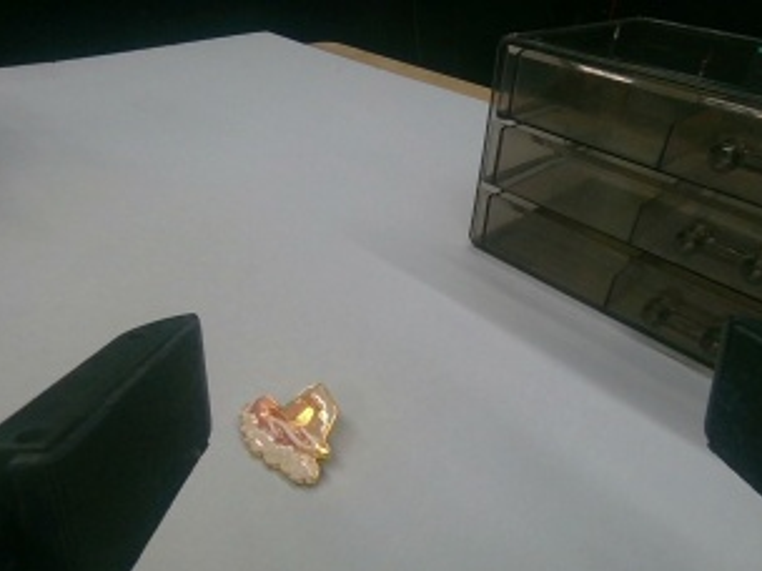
Q: width of the small pink-and-gold enamelled trinket?
A: 0.029 m.
Q: Tell me the distance from the viewpoint to the small pink-and-gold enamelled trinket.
A: 0.176 m.
Q: The small pink-and-gold enamelled trinket at (294, 434) from the smoky translucent plastic drawer chest at (728, 204), distance?
A: 0.173 m.
